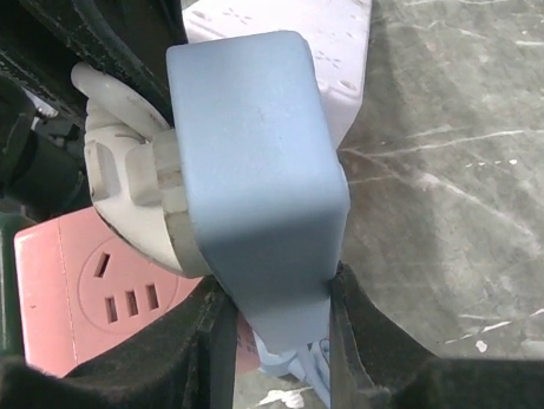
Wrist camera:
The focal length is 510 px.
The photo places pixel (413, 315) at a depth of 33.1 centimeters.
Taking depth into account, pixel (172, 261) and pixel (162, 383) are 4.8 centimeters apart.
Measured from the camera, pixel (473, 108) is 37.2 centimeters away.
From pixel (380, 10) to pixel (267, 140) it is 40.3 centimeters.
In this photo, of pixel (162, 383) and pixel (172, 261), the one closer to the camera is pixel (162, 383).
